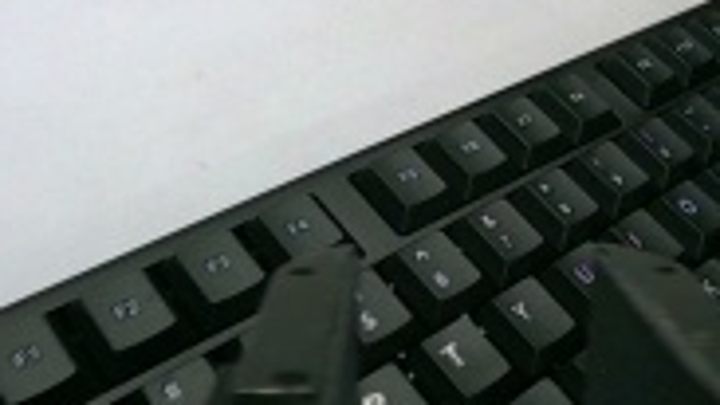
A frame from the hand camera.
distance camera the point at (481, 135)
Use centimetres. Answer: It's roughly 19.8 centimetres from the lens.
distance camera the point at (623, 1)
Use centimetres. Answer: It's roughly 29.2 centimetres from the lens.
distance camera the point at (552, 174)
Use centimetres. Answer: It's roughly 19.5 centimetres from the lens.
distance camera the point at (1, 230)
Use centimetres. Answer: It's roughly 18.8 centimetres from the lens.
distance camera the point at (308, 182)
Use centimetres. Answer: It's roughly 18.3 centimetres from the lens.
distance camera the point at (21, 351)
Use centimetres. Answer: It's roughly 14.4 centimetres from the lens.
